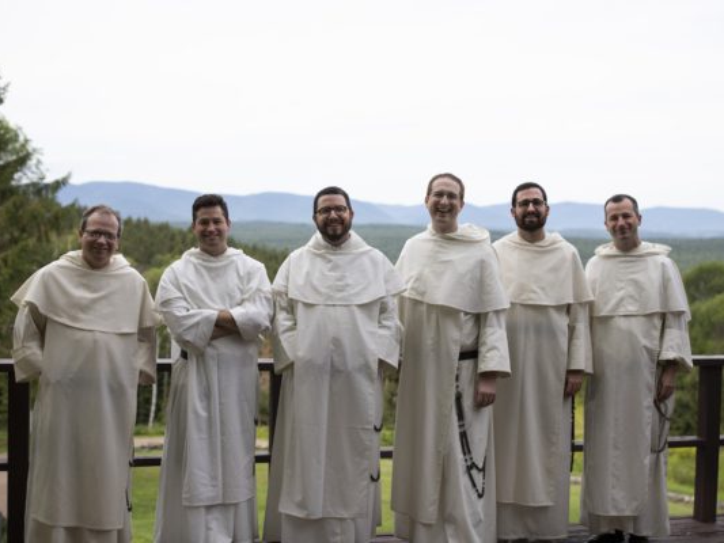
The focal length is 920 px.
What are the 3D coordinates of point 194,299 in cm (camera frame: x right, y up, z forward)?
(-81, -13, 447)

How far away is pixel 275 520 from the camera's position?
468 cm

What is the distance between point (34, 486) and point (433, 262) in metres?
2.24

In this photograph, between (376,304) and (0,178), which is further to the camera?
(0,178)

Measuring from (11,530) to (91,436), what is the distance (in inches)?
35.5

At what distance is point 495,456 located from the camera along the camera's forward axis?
4900mm

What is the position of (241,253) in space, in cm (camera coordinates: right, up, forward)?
(-60, 9, 461)

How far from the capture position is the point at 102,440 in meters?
4.36

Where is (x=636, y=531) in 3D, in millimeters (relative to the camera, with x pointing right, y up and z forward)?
(1514, -1435, 5097)

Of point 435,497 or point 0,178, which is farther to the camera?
point 0,178

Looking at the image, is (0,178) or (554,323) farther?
(0,178)

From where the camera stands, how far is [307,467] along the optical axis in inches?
176

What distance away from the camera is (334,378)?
14.8 ft

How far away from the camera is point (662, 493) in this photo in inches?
201

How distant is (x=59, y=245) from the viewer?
2954cm

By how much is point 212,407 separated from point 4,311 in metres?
23.5

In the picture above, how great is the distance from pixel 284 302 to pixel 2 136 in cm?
2832

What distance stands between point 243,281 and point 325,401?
28.0 inches

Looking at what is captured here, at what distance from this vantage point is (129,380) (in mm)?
4447

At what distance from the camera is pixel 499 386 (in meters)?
4.92

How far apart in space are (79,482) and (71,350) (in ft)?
2.06
